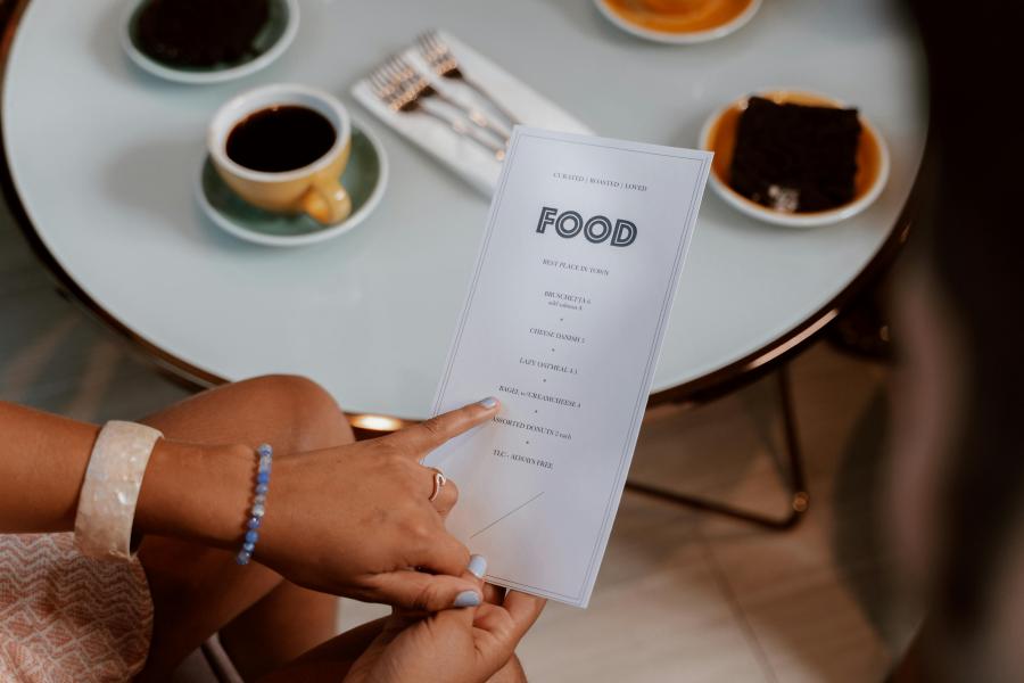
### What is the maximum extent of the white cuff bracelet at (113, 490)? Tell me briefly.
Roughly 6.7 centimetres at its longest.

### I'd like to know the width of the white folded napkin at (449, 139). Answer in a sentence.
It's about 7.8 centimetres across.

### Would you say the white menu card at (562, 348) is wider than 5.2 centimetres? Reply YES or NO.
YES

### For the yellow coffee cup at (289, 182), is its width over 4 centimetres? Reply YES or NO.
YES

